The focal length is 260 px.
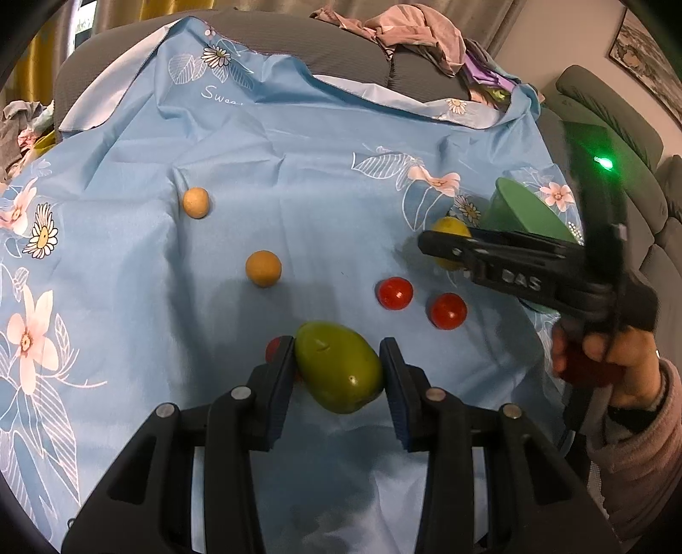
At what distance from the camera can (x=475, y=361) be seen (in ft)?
0.63

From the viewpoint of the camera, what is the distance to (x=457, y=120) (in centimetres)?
53.2

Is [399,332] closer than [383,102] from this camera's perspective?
Yes

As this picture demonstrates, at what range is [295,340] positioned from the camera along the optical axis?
0.368ft

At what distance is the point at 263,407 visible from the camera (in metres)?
0.07

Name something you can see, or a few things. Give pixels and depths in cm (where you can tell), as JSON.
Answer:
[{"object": "blue floral cloth", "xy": [298, 179], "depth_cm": 25.4}, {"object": "grey sofa", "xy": [341, 46]}, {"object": "green mango", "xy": [338, 373], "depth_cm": 9.3}]

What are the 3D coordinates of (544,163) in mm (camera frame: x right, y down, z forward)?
(635, -361, 573)

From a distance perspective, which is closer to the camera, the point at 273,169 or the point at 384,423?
the point at 384,423

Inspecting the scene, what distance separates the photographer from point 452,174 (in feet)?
1.12

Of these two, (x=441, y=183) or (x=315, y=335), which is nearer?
(x=315, y=335)

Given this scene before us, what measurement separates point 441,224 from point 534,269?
0.10m

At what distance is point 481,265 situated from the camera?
0.12 m

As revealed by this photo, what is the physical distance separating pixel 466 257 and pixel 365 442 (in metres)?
0.13

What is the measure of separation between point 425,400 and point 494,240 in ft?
0.54

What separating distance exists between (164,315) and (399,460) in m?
0.17

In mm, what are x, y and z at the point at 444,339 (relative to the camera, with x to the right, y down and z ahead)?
(86, 51, 203)

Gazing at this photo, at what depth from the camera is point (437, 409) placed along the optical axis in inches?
2.69

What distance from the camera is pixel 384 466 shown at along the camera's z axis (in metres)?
0.13
